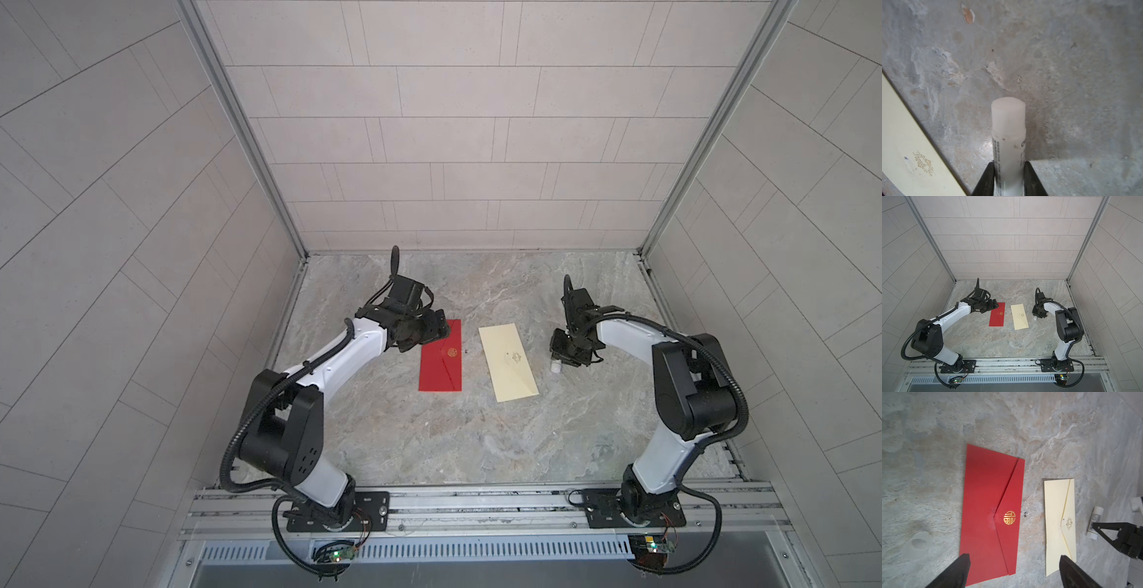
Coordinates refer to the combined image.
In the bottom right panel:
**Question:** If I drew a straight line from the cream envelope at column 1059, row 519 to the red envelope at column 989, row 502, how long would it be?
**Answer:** Just about 18.4 cm.

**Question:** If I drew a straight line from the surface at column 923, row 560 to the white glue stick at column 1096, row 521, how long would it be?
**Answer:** Just about 42.8 cm.

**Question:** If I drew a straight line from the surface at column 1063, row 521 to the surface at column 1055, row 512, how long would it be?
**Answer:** Just about 3.5 cm.

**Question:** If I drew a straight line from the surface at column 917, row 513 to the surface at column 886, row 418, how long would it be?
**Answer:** Just about 11.7 cm.

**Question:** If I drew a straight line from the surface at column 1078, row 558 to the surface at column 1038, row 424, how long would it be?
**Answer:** Just about 36.4 cm.

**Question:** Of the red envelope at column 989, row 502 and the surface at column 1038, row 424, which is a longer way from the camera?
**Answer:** the surface at column 1038, row 424

